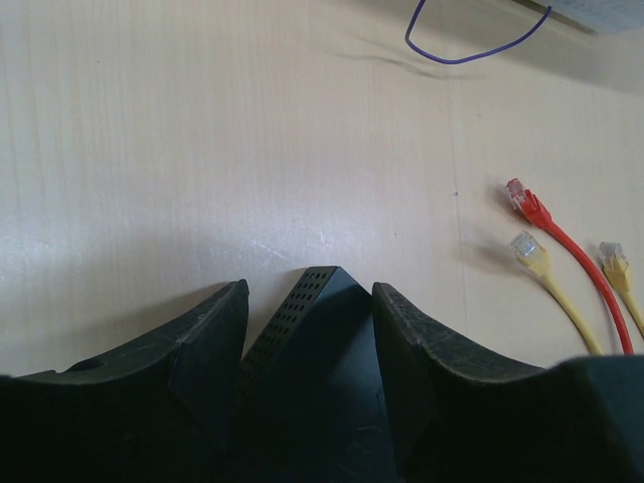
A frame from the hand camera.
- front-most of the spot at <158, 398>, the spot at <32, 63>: The spot at <158, 398>.
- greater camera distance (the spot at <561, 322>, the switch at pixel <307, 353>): The spot at <561, 322>.
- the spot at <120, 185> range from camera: 5.3 inches.
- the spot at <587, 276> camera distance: 10.7 inches.
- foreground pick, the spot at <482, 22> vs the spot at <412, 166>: The spot at <412, 166>.
